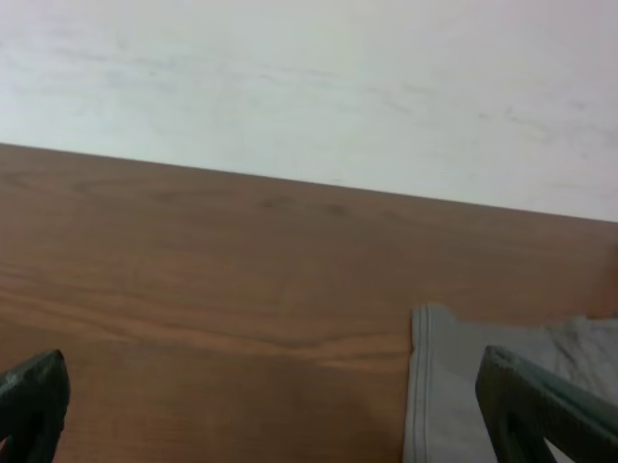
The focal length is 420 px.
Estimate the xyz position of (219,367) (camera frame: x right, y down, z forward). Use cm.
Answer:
(-6.6, 9.9, 30.0)

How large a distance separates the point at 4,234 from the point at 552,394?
46.6 centimetres

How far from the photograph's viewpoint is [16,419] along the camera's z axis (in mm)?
72

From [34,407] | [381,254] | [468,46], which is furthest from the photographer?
[468,46]

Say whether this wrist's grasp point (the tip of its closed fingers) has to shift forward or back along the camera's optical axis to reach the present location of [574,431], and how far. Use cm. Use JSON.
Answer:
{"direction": "back", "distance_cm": 2.4}

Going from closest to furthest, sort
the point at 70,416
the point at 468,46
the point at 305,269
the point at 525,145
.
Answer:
the point at 70,416
the point at 305,269
the point at 468,46
the point at 525,145

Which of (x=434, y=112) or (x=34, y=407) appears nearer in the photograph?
(x=34, y=407)

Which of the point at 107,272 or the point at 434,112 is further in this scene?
the point at 434,112

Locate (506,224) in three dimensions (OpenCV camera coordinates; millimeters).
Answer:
(269, -10, 599)

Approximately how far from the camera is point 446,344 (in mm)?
351

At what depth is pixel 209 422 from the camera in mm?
262

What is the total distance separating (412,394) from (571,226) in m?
0.450

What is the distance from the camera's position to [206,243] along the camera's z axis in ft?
1.428

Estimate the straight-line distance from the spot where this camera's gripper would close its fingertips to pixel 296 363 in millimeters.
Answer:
233

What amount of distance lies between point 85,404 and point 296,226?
0.298 metres

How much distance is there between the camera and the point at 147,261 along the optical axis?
1.284ft

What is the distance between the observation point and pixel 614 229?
646 mm

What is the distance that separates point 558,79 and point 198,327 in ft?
1.775

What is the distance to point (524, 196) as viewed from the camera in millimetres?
642

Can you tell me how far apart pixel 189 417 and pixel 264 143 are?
1.338 feet

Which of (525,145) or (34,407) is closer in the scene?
(34,407)

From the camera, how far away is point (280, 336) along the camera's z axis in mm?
339

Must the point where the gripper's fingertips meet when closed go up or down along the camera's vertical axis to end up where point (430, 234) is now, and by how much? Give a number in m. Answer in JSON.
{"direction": "up", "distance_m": 0.030}

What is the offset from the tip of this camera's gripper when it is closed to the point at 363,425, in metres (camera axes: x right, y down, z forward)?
(0.045, 0.095, 0.188)

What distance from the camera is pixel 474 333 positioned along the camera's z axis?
0.369 metres

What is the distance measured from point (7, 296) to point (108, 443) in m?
0.169

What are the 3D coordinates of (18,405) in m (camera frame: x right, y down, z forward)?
(-0.054, 0.033, 0.073)
